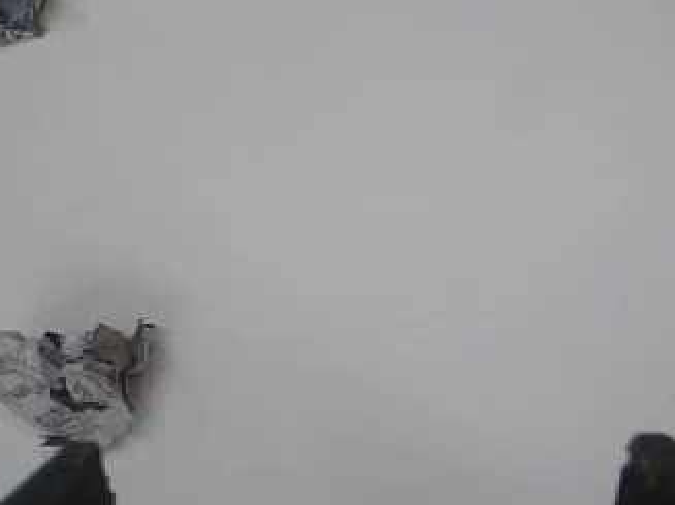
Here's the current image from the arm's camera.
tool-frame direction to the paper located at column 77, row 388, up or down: down
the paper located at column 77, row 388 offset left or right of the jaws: left: 0.08 metres
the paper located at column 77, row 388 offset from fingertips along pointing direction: 0.17 metres
